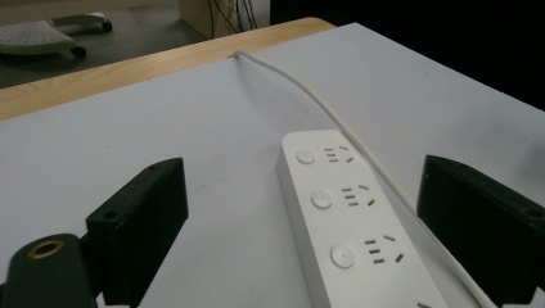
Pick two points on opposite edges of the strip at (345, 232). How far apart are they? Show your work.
Actual span ≈ 7.4 cm
Edges: (300, 257), (391, 207)
Apparent span = √((391 - 300)² + (257 - 207)²) = 104 px
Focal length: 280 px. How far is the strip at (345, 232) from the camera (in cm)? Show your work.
Distance from the camera = focal length · actual span / apparent span = 280 · 7.4 / 104 = 19.9 cm
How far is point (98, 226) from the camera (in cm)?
6.1
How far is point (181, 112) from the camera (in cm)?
29.5
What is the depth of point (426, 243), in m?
0.22
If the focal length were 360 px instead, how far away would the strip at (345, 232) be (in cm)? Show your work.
Distance from the camera = focal length · actual span / apparent span = 360 · 7.4 / 104 = 25.6 cm
